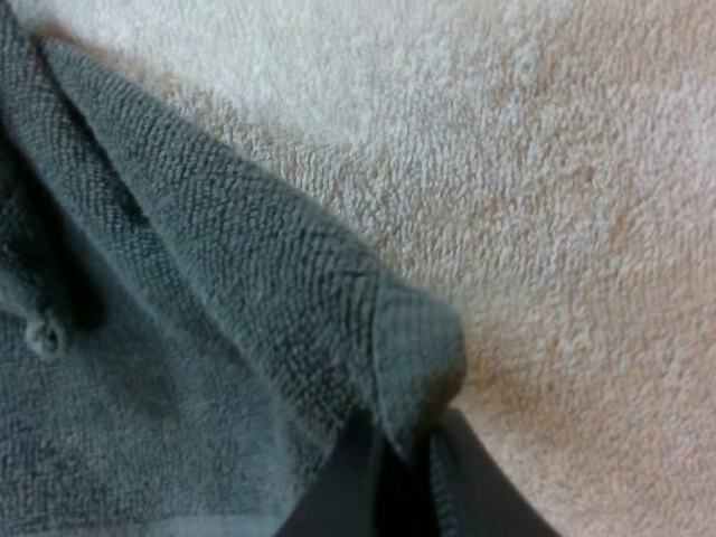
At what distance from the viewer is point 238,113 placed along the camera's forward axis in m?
0.209

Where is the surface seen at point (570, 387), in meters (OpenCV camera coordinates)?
(0.061, 0.032, 0.204)

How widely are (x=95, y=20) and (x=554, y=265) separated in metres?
0.158

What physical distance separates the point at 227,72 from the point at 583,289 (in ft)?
0.413

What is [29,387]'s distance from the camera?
18.1 centimetres

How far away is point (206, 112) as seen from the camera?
20.9 cm

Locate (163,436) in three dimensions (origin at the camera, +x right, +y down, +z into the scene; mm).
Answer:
(-52, 41, 178)

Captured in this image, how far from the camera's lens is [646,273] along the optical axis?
20.3cm

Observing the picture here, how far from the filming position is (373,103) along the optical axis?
20.7cm

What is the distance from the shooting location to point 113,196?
0.549 feet

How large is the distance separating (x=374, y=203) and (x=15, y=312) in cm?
10.3

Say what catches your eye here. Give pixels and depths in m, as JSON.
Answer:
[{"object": "towel", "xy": [169, 369], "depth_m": 0.178}]

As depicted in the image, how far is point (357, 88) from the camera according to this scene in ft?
0.679

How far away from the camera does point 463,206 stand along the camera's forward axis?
0.677 ft

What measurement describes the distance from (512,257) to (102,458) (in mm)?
128
